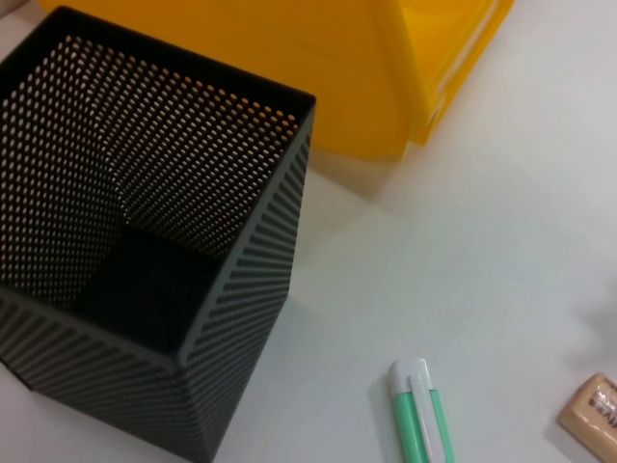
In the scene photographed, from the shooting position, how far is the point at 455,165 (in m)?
0.28

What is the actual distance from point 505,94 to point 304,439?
0.21m

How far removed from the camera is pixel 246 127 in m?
0.16

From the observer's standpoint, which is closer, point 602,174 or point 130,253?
point 130,253

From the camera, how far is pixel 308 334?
228 mm

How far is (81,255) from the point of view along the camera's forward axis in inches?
8.28

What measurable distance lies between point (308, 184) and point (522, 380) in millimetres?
120

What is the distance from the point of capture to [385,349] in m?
0.23

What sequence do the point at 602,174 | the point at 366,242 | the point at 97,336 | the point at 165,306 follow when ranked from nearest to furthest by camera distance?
the point at 97,336 < the point at 165,306 < the point at 366,242 < the point at 602,174

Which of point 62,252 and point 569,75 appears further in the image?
point 569,75

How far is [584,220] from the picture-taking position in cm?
26.9

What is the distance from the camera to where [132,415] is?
0.17 m

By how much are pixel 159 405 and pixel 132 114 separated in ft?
0.28

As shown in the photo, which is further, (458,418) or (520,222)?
(520,222)

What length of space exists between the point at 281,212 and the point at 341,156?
0.13 meters

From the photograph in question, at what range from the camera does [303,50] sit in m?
0.23

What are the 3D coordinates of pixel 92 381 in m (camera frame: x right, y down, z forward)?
(-0.054, 0.038, 0.153)

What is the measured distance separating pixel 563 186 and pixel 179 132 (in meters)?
0.19

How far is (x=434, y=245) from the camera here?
0.26 m

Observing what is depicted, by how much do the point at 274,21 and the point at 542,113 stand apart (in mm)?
157

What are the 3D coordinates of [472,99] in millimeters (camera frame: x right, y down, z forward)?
(88, -69, 304)

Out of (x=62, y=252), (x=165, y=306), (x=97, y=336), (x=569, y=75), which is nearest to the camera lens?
(x=97, y=336)

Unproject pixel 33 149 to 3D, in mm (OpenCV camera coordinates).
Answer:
(-74, -23, 163)
